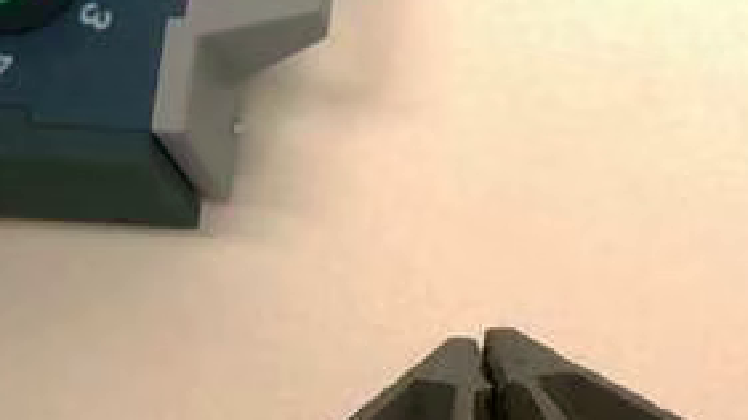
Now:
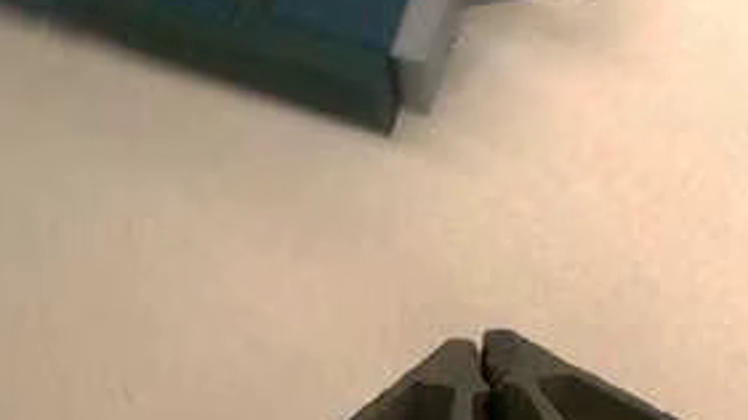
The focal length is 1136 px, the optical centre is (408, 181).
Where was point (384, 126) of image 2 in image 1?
[189, 222]
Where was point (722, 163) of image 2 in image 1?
[517, 182]
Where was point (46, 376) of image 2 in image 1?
out of view
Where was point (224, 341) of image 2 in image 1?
out of view
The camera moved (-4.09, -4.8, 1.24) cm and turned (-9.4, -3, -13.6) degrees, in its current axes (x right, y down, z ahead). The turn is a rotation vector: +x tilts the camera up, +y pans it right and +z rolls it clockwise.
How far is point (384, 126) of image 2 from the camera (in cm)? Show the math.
In image 1: (189, 222)
Lens distortion: small
With the camera's turn undone = (189, 222) rotated by (9.4, 3, 13.6) degrees = (266, -9)
Disparity in y = -9 - 126 = -135 px
Pixels from centre = -9 - 181 = -190 px
Depth = (focal length * move down - pixels from centre * move ahead) / disparity = (1136 * (-4.8) - (-190) * 1.24) / (-135) = (-5452.8 - (-235.6)) / (-135) = -5217.2 / (-135) = 38.6 cm
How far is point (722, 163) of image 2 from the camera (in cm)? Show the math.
In image 1: (517, 182)
Lens distortion: small
With the camera's turn undone = (517, 182) rotated by (9.4, 3, 13.6) degrees = (598, 29)
Disparity in y = 29 - 163 = -134 px
Pixels from centre = 29 - 181 = -152 px
Depth = (focal length * move down - pixels from centre * move ahead) / disparity = (1136 * (-4.8) - (-152) * 1.24) / (-134) = (-5452.8 - (-188.48)) / (-134) = -5264.32 / (-134) = 39.3 cm
